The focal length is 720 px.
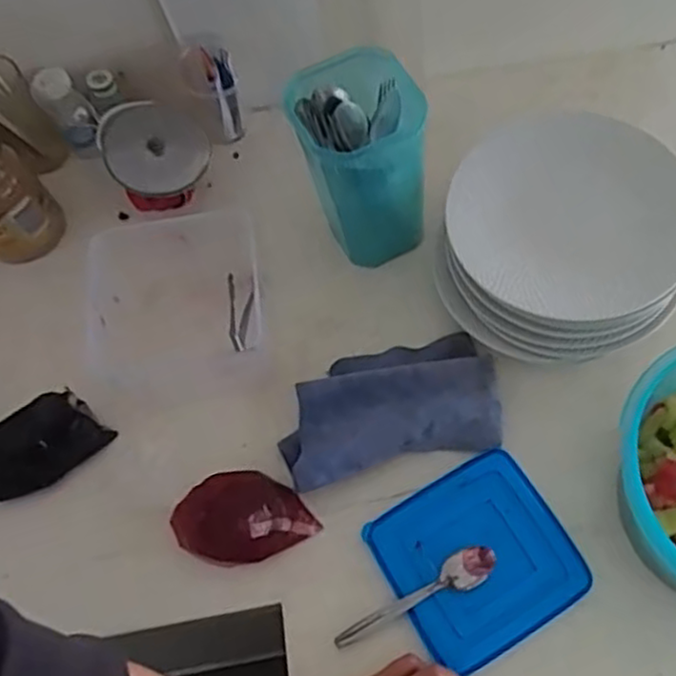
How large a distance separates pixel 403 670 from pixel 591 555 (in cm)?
17.4

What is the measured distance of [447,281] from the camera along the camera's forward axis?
0.635 m

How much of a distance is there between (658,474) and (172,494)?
39.9 cm

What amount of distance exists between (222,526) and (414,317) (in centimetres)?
24.5

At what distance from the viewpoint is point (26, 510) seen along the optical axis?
638 mm

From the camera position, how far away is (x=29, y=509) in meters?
0.639

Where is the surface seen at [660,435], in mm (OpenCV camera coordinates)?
(257, 78, 539)

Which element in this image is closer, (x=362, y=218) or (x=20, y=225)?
(x=362, y=218)

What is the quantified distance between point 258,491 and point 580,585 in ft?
0.859

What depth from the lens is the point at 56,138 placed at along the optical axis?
0.803m

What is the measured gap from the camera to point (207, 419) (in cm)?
65.6

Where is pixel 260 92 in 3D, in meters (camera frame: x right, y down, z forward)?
(-0.077, -0.261, 0.803)

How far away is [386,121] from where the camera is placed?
0.613m

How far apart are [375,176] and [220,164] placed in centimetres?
24.9

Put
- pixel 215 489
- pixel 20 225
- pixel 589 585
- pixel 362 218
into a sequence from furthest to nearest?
pixel 20 225 > pixel 362 218 > pixel 215 489 > pixel 589 585

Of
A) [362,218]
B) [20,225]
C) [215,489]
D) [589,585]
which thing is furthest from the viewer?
[20,225]

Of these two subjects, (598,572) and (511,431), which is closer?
(598,572)

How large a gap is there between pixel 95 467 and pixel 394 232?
0.333 meters

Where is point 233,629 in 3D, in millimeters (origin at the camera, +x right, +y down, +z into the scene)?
(-78, 228, 571)

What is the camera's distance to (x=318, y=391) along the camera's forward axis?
0.628 m

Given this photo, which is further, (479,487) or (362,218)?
(362,218)

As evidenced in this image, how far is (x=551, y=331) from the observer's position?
0.567 metres

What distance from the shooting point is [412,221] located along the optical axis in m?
0.668
